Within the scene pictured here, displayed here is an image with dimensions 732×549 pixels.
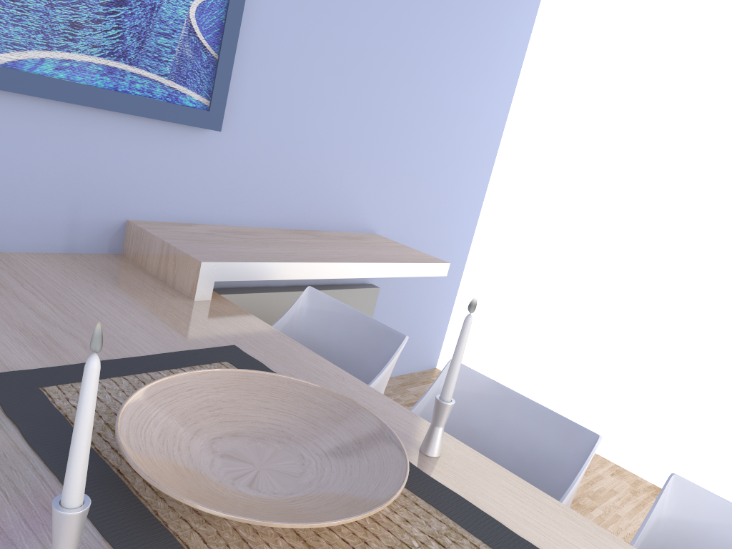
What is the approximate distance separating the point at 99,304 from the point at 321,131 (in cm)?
129

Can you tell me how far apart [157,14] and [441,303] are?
7.68 ft

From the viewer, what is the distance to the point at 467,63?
10.5 feet

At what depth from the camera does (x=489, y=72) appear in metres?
3.35

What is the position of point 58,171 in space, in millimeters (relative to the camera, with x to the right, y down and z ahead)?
(-941, -314, 1939)

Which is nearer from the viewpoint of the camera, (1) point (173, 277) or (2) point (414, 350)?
(1) point (173, 277)

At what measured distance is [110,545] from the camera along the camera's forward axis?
0.85 metres

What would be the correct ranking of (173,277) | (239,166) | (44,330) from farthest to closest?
(239,166)
(173,277)
(44,330)

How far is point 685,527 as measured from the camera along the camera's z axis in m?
1.33

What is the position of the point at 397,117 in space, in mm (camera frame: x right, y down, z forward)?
(145, -731, 2952)

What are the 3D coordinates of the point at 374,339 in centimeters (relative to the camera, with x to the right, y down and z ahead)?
(3, 20, 194)

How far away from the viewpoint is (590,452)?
1447 mm

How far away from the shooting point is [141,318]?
65.3 inches

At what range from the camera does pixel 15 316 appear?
1484 mm

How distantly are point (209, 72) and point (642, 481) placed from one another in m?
2.72

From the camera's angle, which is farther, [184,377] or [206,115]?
[206,115]

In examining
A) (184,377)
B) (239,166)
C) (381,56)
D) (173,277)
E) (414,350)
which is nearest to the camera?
(184,377)

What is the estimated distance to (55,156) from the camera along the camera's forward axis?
1.92 meters

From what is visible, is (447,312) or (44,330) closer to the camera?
(44,330)

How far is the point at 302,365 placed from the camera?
1.61 meters

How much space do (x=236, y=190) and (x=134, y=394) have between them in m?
1.45

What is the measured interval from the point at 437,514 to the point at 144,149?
156cm

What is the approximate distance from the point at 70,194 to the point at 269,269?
662 millimetres
